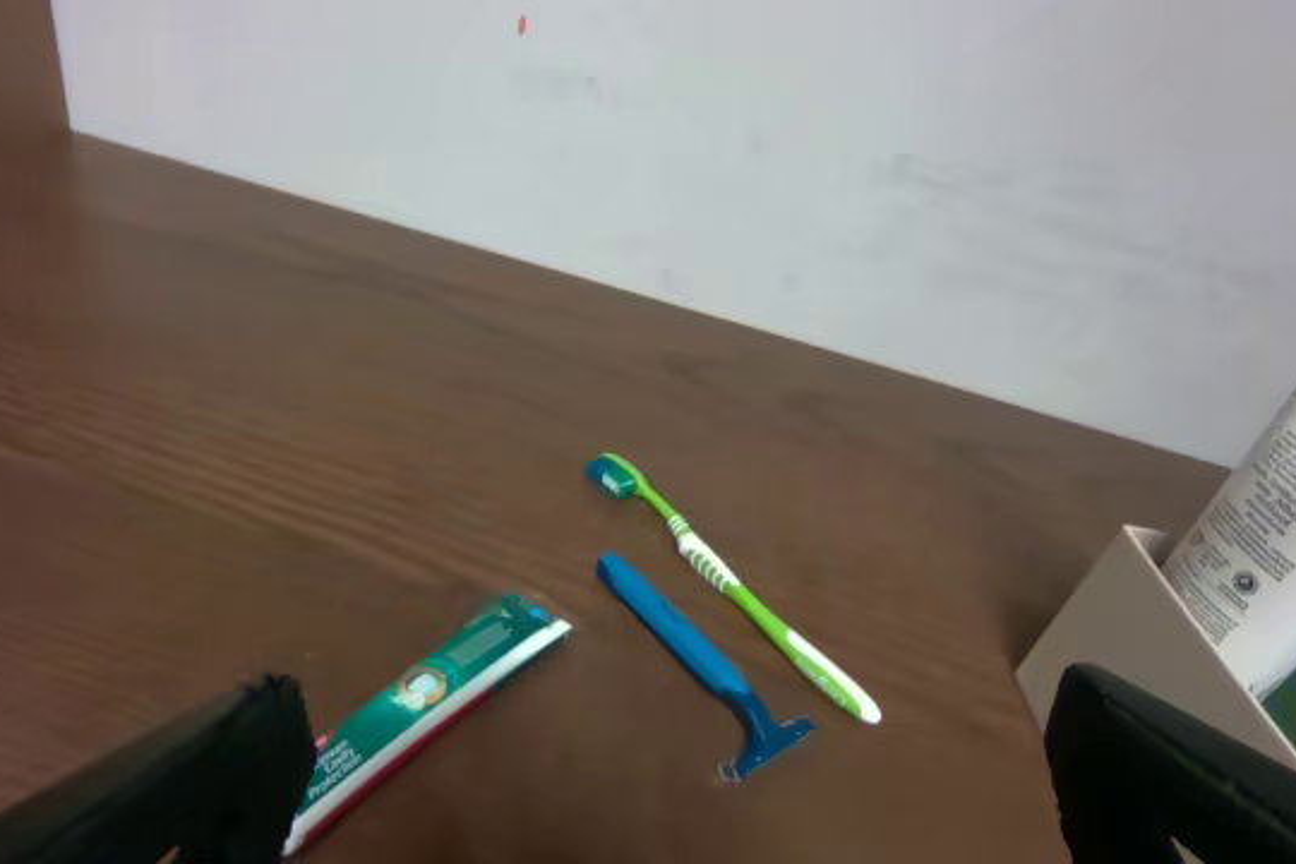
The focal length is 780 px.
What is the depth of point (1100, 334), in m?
0.576
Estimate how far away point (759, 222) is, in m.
0.573
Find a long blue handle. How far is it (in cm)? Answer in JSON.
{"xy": [711, 668], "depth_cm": 29.8}
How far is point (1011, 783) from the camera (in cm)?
30.7
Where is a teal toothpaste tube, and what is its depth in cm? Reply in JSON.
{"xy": [514, 632], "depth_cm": 29.4}
